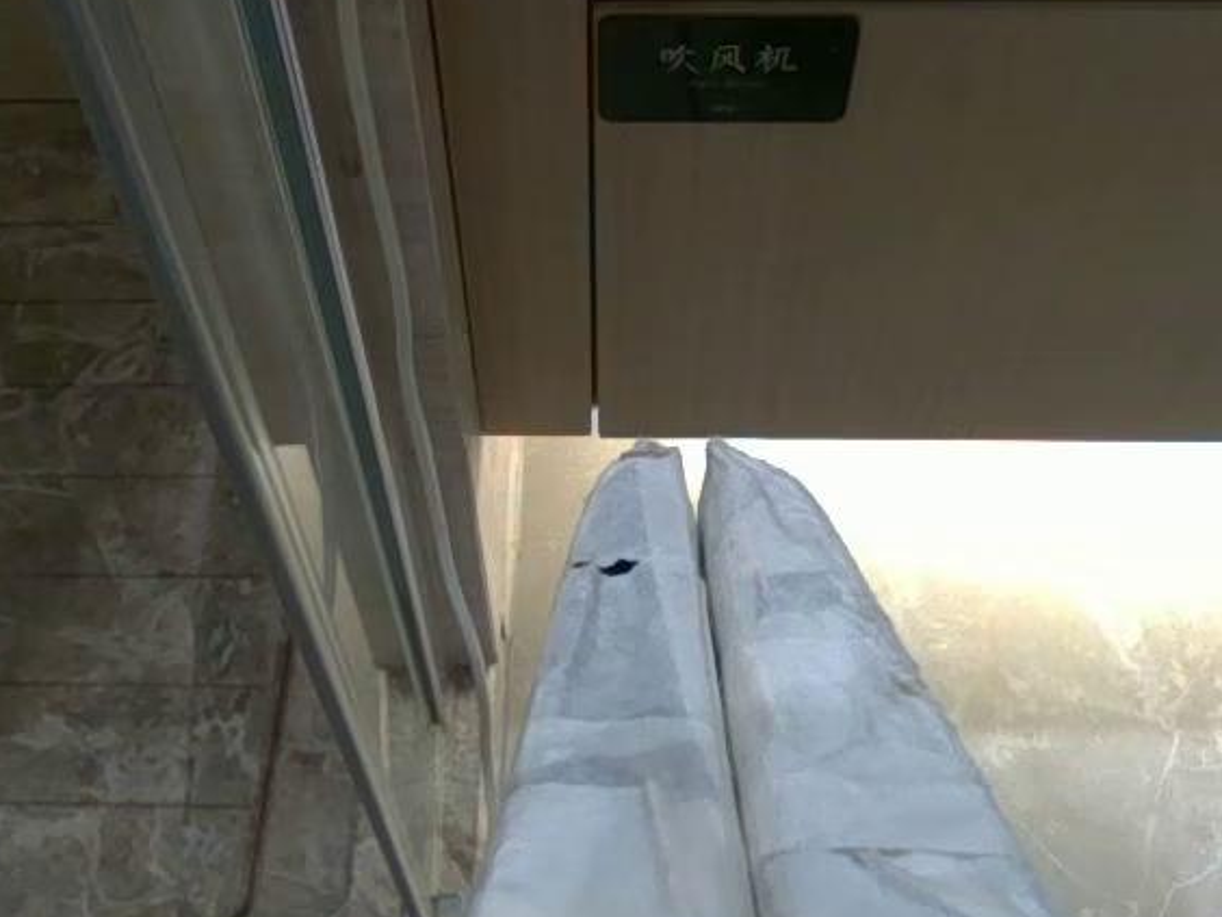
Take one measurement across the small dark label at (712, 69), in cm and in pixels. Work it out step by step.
Real size ≈ 9.3 cm
Opposite edges: (596, 69), (852, 69)
Size in the image = 852 - 596 = 256 px
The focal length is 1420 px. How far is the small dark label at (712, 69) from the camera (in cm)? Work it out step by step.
Distance from the camera = focal length × real size / size in the image = 1420 × 9.3 / 256 = 51.6 cm
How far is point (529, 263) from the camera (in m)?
0.60
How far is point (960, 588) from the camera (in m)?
0.86
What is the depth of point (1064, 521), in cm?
88.3
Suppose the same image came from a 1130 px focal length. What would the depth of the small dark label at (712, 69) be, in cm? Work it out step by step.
Distance from the camera = focal length × real size / size in the image = 1130 × 9.3 / 256 = 41.1 cm
